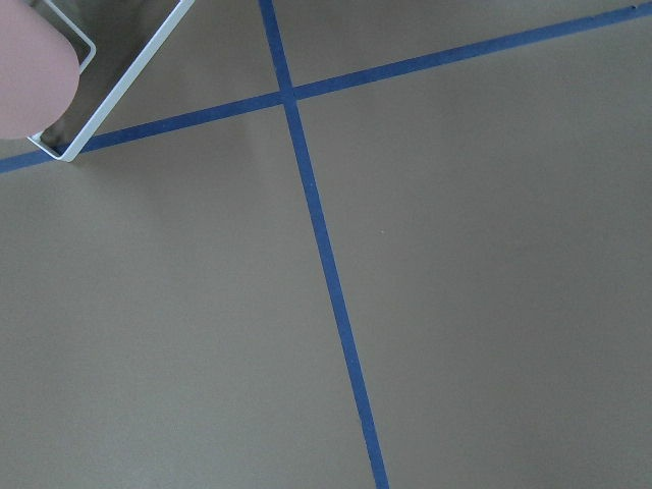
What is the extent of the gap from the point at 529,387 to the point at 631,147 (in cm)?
20.0

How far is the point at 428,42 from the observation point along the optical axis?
0.354m

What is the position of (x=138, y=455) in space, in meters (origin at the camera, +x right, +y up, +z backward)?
(-0.146, -0.163, -0.366)

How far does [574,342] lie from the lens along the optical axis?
14.44 inches

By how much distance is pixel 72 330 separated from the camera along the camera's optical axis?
1.183 ft

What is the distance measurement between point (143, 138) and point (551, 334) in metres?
0.346

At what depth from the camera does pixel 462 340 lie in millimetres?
366

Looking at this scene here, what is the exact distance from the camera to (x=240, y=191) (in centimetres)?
35.7

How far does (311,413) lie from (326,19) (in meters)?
0.299

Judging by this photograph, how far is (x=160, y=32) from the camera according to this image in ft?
1.128

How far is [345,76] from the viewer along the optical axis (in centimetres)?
35.4

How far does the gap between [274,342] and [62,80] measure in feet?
0.736

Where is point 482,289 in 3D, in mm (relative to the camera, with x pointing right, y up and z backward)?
(120, -33, -364)

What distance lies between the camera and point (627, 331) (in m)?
0.367

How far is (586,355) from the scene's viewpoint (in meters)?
0.367

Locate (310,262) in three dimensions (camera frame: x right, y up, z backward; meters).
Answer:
(-0.012, -0.012, -0.361)

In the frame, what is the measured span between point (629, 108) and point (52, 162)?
43.8 centimetres

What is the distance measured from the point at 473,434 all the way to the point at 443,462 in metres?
0.032
